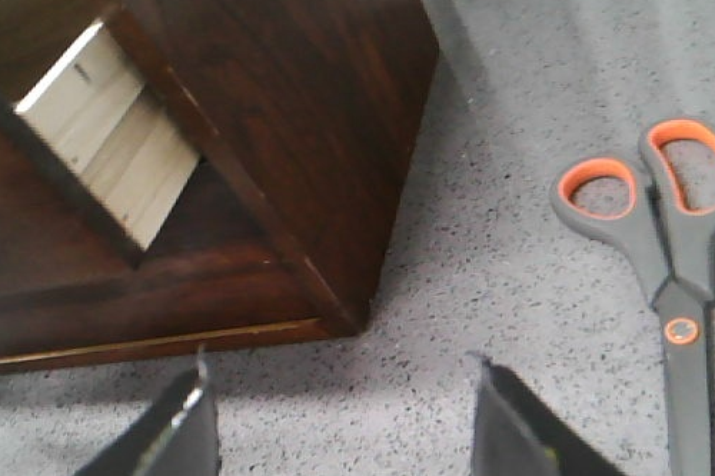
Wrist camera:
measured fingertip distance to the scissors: 7.2 inches
